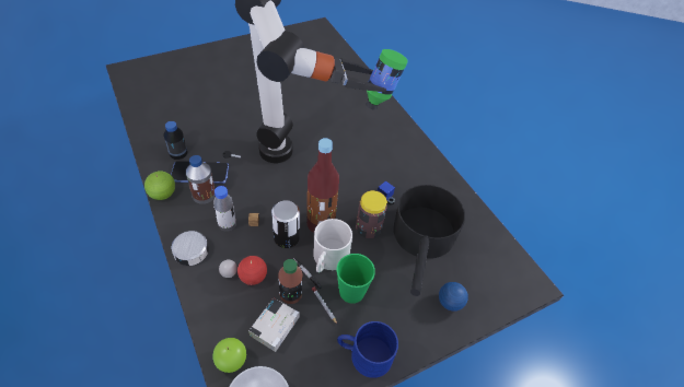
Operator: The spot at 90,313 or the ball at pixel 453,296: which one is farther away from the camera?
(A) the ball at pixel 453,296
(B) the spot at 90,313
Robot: B
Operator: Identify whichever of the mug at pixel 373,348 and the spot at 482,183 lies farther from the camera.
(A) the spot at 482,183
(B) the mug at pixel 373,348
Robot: A
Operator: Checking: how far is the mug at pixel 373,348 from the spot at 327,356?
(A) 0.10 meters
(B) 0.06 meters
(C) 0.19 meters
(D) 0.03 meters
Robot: A
